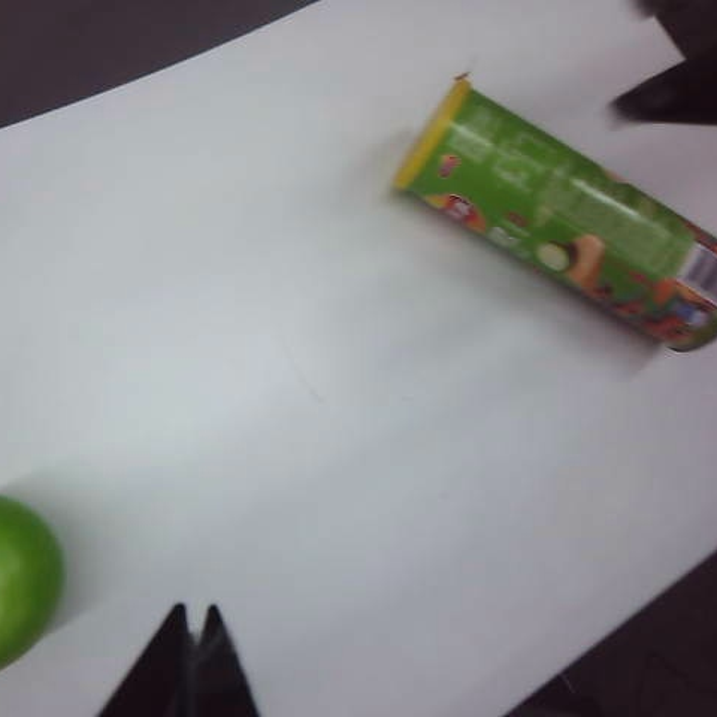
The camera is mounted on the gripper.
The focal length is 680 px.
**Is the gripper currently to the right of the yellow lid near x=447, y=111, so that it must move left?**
nope

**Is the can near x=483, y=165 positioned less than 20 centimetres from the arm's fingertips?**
nope

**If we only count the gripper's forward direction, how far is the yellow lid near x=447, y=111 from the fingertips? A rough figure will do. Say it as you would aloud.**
thirty-four centimetres

